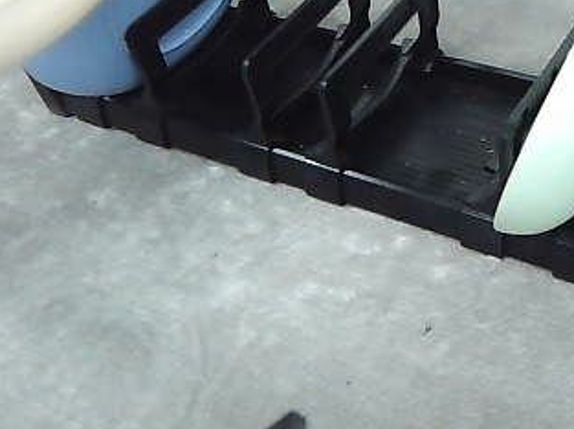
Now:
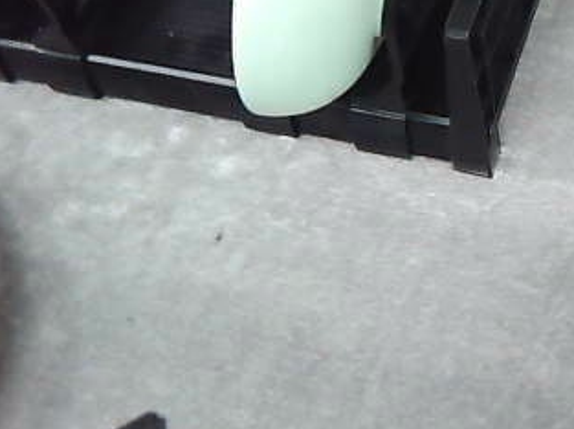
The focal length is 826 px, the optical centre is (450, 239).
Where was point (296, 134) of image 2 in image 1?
[501, 256]
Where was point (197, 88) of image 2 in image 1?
[430, 208]
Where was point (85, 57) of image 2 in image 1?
[342, 171]
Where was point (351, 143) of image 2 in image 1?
[548, 270]
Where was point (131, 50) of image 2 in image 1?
[378, 171]
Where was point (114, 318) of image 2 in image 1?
[334, 380]
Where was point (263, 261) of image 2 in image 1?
[464, 354]
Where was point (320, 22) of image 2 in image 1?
out of view
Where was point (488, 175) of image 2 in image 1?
out of view
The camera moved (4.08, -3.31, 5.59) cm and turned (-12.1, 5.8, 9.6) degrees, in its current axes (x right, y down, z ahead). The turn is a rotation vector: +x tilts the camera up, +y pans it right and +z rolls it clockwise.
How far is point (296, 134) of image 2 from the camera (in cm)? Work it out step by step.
Match in image 1: (501, 256)
Lens distortion: small
With the camera's turn undone = (501, 256) rotated by (12.1, -5.8, -9.6) degrees = (405, 78)
Shift in x = 405 - 296 = 109 px
Pixels from centre = 405 - 450 = -45 px
Depth = (focal length * move right - pixels from centre * move ahead) / shift = (826 * 4.08 - (-45) * 5.59) / 109 = (3370.08 - (-251.55)) / 109 = 3621.63 / 109 = 33.2 cm
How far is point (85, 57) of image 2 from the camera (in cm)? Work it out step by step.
Match in image 1: (342, 171)
Lens distortion: small
With the camera's turn undone = (342, 171) rotated by (12.1, -5.8, -9.6) degrees = (224, 15)
Shift in x = 224 - 85 = 139 px
Pixels from centre = 224 - 450 = -226 px
Depth = (focal length * move right - pixels from centre * move ahead) / shift = (826 * 4.08 - (-226) * 5.59) / 139 = (3370.08 - (-1263.34)) / 139 = 4633.42 / 139 = 33.3 cm
